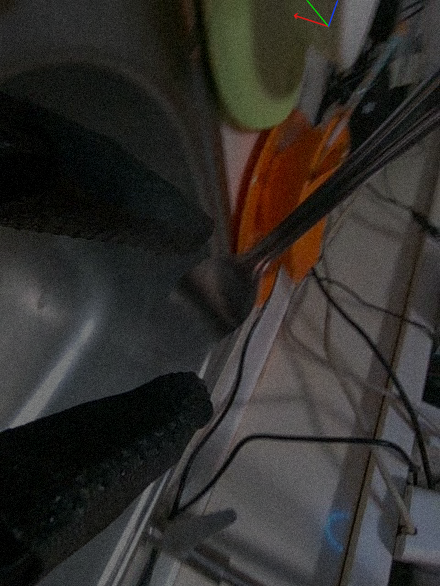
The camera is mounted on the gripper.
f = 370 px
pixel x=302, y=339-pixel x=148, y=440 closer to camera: pixel x=148, y=440
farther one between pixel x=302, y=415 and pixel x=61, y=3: pixel x=302, y=415
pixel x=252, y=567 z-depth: 40.5 centimeters
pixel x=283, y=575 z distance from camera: 39.6 centimeters
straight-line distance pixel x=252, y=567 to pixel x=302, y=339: 29.0 centimeters
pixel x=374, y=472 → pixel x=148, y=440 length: 42.7 centimeters
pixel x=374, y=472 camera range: 41.4 centimeters
